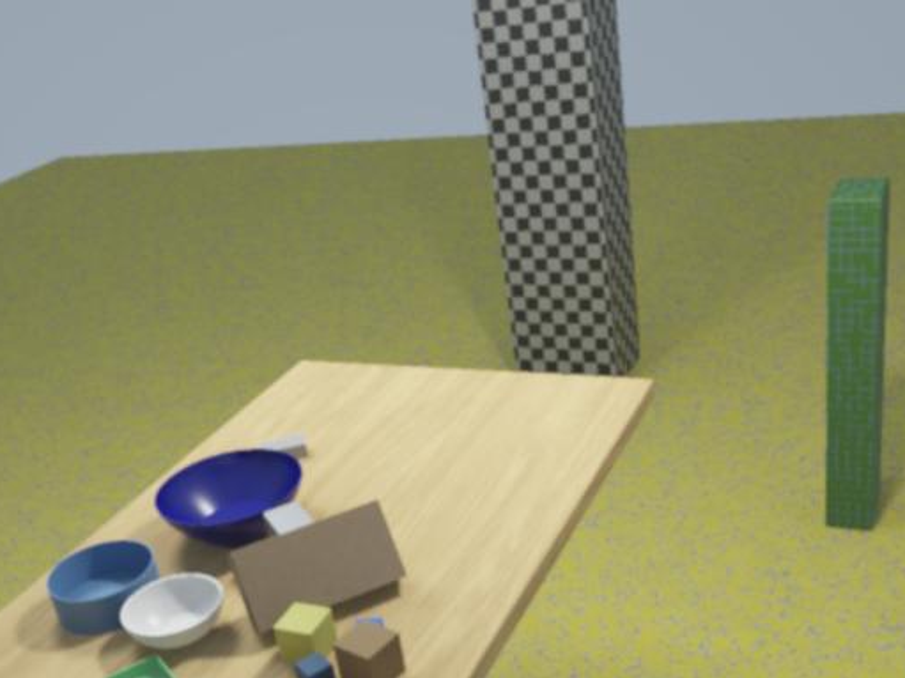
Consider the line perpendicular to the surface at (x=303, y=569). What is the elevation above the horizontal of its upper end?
About 34 deg
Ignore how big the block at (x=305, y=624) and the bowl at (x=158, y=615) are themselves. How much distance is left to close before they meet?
About 3.3 in
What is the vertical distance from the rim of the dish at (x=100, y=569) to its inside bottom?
About 1.7 in
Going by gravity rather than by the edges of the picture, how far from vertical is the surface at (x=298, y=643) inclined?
About 0 deg
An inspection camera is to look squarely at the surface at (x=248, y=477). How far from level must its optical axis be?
About 39 deg
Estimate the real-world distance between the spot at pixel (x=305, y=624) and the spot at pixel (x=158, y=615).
About 8.1 in
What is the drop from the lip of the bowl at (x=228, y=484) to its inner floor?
About 2.1 in
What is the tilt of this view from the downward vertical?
About 68 deg
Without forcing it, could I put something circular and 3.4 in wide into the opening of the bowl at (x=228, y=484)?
Yes
